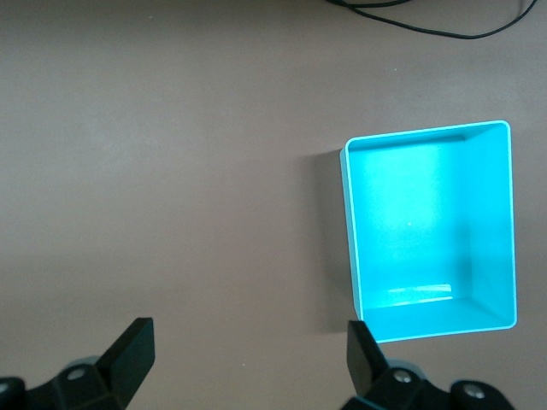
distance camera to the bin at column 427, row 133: 505mm.
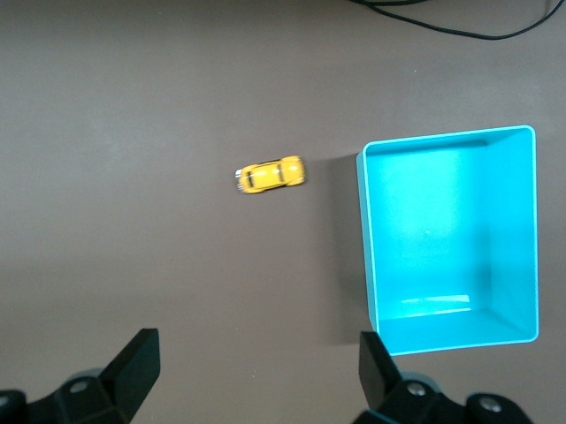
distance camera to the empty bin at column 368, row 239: 534mm.
